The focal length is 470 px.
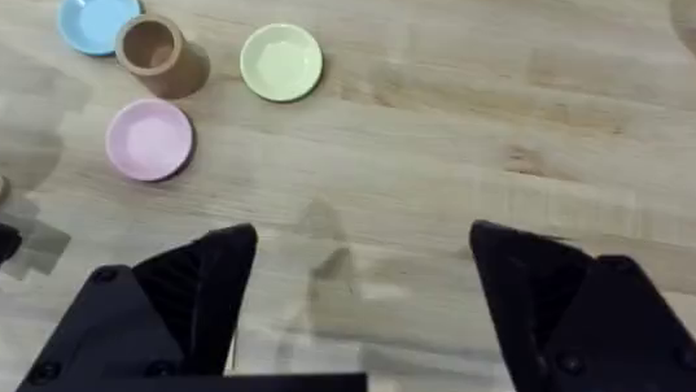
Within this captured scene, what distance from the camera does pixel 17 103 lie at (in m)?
0.466

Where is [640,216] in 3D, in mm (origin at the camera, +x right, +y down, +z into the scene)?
(283, 19, 451)

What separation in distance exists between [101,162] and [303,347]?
259 mm

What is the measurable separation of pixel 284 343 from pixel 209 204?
14.7cm

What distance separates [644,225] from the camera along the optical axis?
0.449 metres

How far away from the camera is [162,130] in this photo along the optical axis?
45.6 cm

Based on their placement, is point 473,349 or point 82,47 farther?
point 82,47

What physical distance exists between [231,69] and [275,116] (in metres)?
0.065

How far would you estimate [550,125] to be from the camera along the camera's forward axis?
465mm

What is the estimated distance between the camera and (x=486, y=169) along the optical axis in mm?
457

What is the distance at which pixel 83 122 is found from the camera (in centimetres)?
46.3

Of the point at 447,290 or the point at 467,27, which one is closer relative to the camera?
the point at 447,290

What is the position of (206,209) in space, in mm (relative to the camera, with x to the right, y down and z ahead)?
(-133, 13, 450)

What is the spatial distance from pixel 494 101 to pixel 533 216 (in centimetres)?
11.9

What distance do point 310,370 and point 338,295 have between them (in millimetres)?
72

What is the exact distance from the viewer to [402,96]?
1.539 ft

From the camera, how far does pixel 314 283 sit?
1.441ft

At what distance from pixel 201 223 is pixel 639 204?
16.53 inches

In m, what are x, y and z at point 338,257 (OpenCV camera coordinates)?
(-0.008, 0.058, 0.443)

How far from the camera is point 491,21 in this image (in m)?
0.483
